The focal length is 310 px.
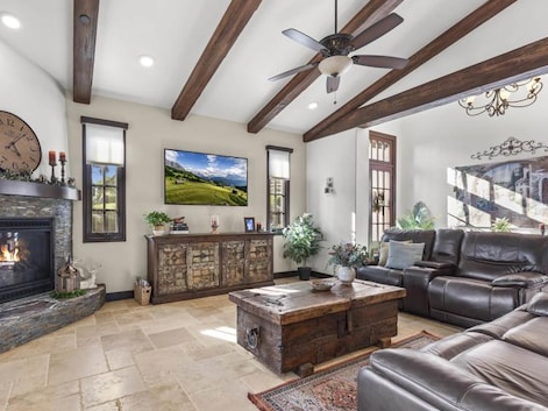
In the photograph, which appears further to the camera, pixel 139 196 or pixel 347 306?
pixel 139 196

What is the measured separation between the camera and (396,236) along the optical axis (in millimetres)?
4950

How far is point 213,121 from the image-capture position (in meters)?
5.49

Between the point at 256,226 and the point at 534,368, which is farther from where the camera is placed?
the point at 256,226

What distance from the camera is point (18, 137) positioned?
129 inches

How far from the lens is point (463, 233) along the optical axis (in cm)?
447

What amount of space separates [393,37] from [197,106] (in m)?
2.98

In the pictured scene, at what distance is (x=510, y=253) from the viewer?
3953mm

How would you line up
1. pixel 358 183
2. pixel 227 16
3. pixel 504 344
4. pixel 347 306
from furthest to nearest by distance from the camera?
pixel 358 183
pixel 227 16
pixel 347 306
pixel 504 344

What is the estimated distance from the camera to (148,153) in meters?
4.78

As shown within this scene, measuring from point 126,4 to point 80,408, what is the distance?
360 cm

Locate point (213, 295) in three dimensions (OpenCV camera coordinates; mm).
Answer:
(-978, 1424, 4770)

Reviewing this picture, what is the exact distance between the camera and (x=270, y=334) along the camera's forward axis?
2453 mm

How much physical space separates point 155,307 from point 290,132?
4.25 m

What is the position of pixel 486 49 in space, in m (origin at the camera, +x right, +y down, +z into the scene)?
(2.60, -1.92, 4.23)

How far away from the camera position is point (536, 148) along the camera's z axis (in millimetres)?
5906

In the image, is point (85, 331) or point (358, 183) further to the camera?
point (358, 183)

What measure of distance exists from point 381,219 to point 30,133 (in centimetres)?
635

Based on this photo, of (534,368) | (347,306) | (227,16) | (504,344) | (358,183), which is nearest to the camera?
(534,368)

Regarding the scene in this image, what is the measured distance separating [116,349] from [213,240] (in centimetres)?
229

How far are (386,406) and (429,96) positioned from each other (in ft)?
14.8

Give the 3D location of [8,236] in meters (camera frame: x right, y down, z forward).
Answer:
(-2.92, 0.34, 3.12)

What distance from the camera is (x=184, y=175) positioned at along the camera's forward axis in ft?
16.6
